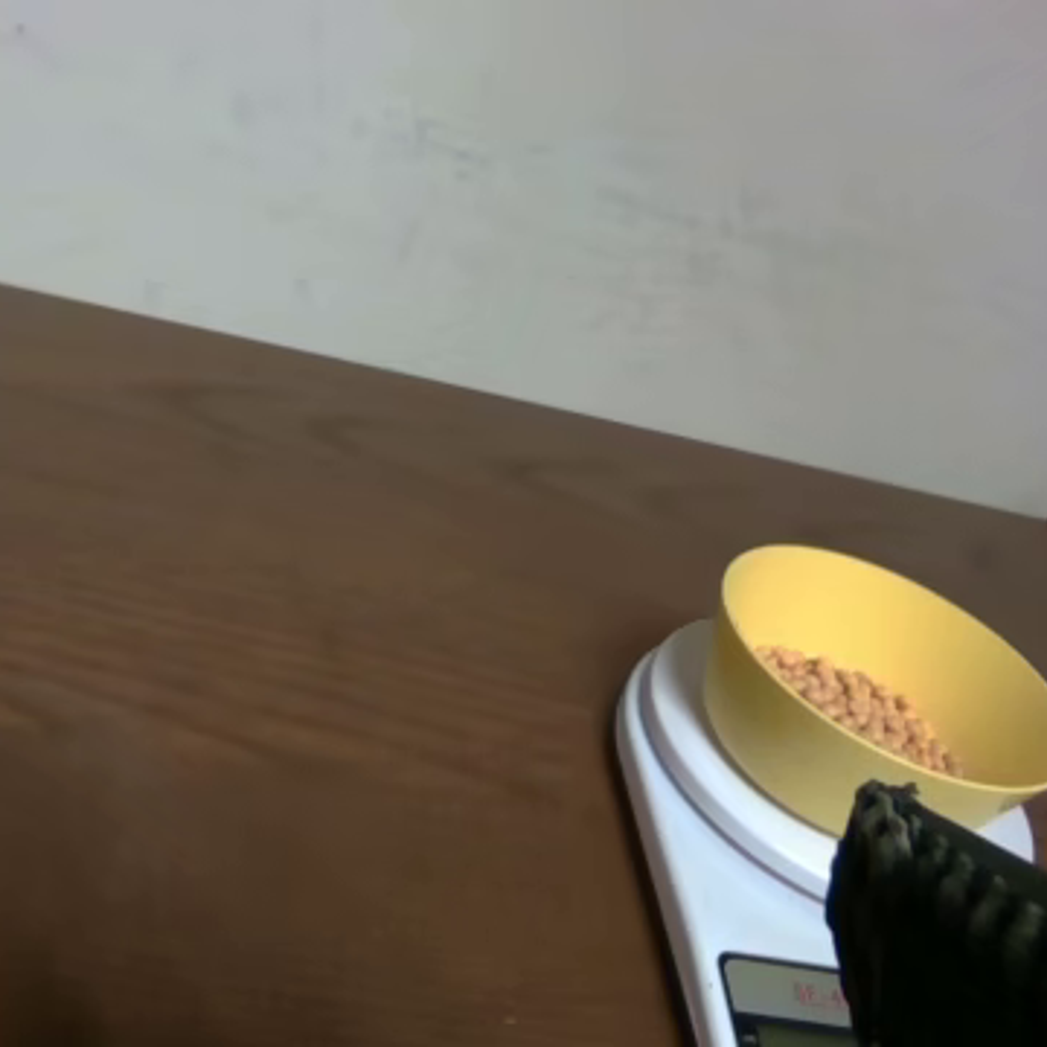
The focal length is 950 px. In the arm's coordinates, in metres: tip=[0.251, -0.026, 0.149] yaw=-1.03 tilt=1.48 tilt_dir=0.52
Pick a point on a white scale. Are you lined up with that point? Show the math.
White scale: pixel (740, 859)
Where the gripper would land, going straight down: below the image
Offset right in the image ≈ 0.156 m
Offset up in the image ≈ 0.139 m
Image right, in the arm's axes = (cos(yaw), sin(yaw)) = (cos(-1.03), sin(-1.03)) = (0.515, -0.857)
Image up, in the arm's axes = (-sin(yaw), cos(yaw)) = (0.857, 0.515)
Move = offset right × image right + offset up × image up = 0.156 × (0.515, -0.857) + 0.139 × (0.857, 0.515) = (0.199, -0.062) m
Goal = tip + move = (0.251, -0.026) + (0.199, -0.062) = (0.450, -0.088) m
Distance to move = √(0.199² + (-0.062)²) = 0.208 m
Lined up (within 0.02 m)? 0.208 ≥ 0.02, so no
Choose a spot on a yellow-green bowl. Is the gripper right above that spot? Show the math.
Yellow-green bowl: pixel (824, 606)
Where the gripper would land, going straight down: below the image
Offset right in the image ≈ 0.203 m
Offset up in the image ≈ 0.236 m
Image right, in the arm's axes = (cos(yaw), sin(yaw)) = (cos(-1.03), sin(-1.03)) = (0.515, -0.857)
Image up, in the arm's axes = (-sin(yaw), cos(yaw)) = (0.857, 0.515)
Move = offset right × image right + offset up × image up = 0.203 × (0.515, -0.857) + 0.236 × (0.857, 0.515) = (0.307, -0.052) m
Goal = tip + move = (0.251, -0.026) + (0.307, -0.052) = (0.558, -0.078) m
Distance to move = √(0.307² + (-0.052)²) = 0.311 m
Lined up (within 0.02 m)? 0.311 ≥ 0.02, so no
